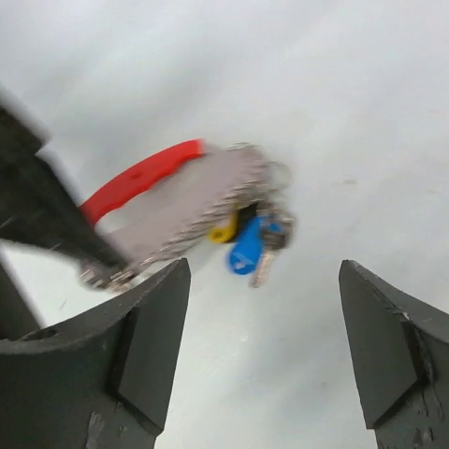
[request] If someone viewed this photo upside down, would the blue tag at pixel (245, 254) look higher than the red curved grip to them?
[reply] Yes.
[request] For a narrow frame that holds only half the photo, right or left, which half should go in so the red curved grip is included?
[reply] Left.
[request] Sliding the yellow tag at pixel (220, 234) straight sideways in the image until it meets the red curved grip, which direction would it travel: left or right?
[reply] Left.
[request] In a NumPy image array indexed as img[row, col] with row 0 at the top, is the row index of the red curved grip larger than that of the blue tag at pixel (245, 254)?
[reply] No.
